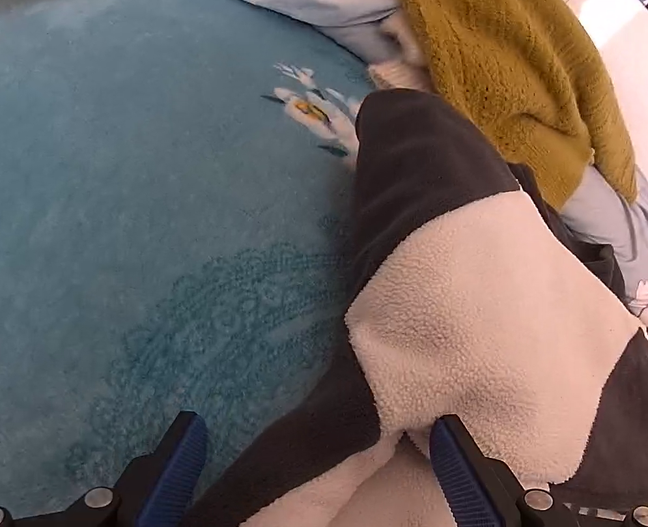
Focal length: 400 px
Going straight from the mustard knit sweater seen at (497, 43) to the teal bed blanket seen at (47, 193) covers 0.366 m.
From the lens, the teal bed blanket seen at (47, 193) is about 0.137 m away.
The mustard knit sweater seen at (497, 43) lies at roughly 0.306 m from the camera.
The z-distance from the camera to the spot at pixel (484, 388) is 0.112 m.
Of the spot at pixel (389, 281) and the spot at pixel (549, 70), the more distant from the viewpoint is the spot at pixel (549, 70).
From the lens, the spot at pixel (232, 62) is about 0.256 m away.
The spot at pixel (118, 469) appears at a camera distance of 0.096 m.
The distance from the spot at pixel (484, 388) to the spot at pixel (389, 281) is 0.045 m.
